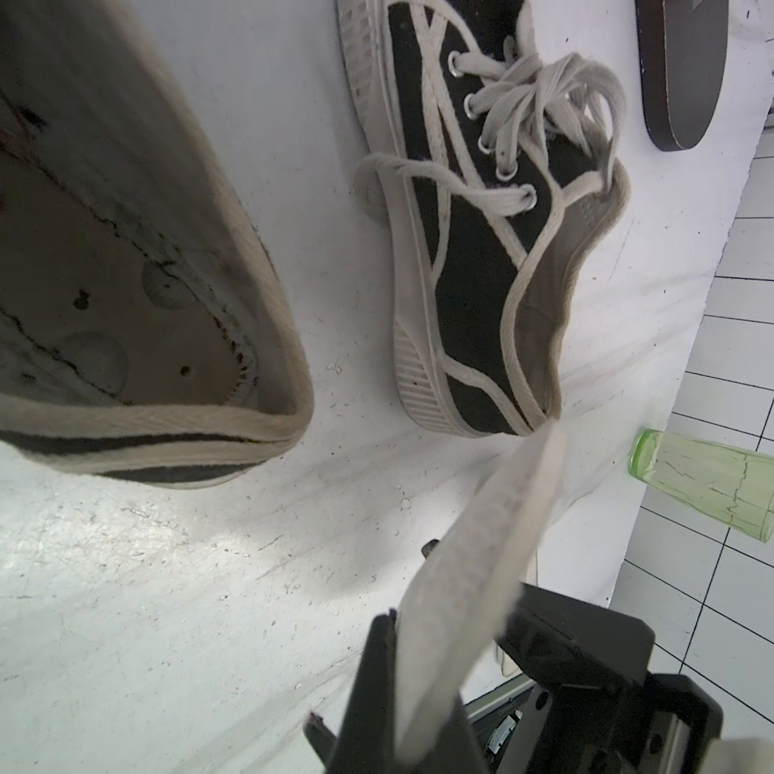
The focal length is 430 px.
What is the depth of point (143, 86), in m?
0.082
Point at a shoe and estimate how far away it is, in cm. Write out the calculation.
Location: (489, 130)
Edge pixels: (389, 221), (627, 196)
Size in the image = √((627 - 389)² + (221 - 196)²) = 239 px
Physical size ≈ 10.0 cm
Distance from the camera = focal length × physical size / size in the image = 430 × 10.0 / 239 = 18.0 cm
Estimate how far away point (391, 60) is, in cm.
16.3
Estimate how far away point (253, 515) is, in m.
0.211
